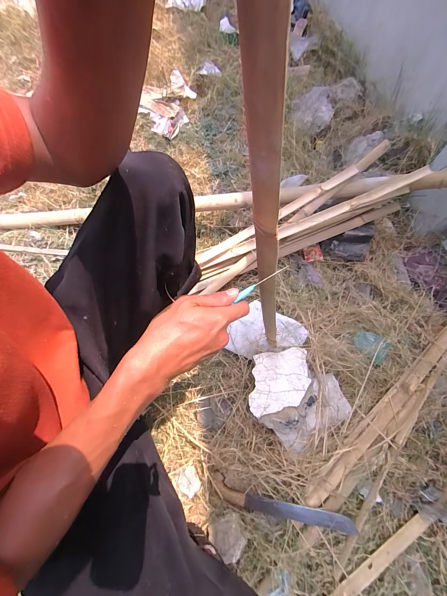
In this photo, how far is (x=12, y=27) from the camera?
5.077 ft

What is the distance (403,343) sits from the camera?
698mm

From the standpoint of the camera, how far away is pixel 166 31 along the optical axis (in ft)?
4.751

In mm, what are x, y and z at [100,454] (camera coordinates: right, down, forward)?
(-112, 142, 233)

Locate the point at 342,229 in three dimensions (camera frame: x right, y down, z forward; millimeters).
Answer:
(342, -197, 740)

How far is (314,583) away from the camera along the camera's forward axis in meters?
0.533

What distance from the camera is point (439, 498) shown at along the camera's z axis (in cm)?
57.7

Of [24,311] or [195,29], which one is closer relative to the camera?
[24,311]

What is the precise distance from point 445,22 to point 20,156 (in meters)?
1.205

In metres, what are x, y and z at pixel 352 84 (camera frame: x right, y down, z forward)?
(0.533, -0.882, 1.062)

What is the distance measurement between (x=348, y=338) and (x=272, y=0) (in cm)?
75.3

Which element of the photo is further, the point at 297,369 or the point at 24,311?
the point at 297,369

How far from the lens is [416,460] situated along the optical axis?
0.595 m

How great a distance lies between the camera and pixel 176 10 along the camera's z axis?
154.7 centimetres

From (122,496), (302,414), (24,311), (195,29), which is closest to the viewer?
(24,311)

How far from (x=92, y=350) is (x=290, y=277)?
0.590m

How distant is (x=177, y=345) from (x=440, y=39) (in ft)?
3.997

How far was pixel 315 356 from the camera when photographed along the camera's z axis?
24.76 inches

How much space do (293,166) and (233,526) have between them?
1.076 m

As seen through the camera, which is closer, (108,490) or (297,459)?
(108,490)

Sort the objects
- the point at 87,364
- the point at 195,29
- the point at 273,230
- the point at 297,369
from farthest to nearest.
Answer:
the point at 195,29
the point at 297,369
the point at 87,364
the point at 273,230

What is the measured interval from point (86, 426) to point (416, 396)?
0.758 m

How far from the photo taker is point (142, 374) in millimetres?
239
